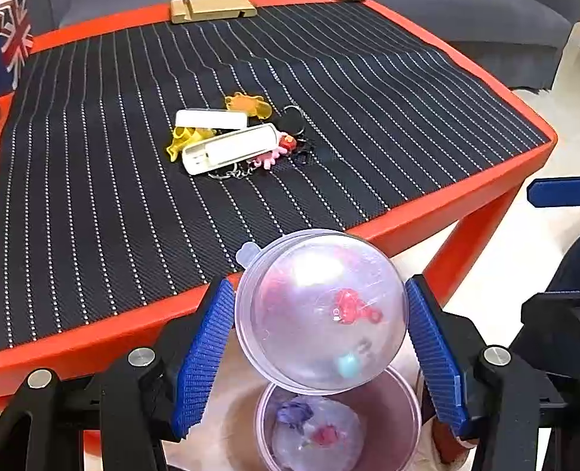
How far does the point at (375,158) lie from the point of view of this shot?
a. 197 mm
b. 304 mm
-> b
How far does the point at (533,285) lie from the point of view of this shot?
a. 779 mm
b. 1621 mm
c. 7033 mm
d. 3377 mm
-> a
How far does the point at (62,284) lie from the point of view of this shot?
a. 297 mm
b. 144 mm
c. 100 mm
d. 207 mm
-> d
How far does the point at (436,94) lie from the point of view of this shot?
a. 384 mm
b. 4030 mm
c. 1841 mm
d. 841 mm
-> a
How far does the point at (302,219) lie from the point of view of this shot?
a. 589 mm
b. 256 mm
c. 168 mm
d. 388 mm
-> b
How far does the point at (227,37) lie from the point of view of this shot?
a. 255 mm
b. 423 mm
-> b
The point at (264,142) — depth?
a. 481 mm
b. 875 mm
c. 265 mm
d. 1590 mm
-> c
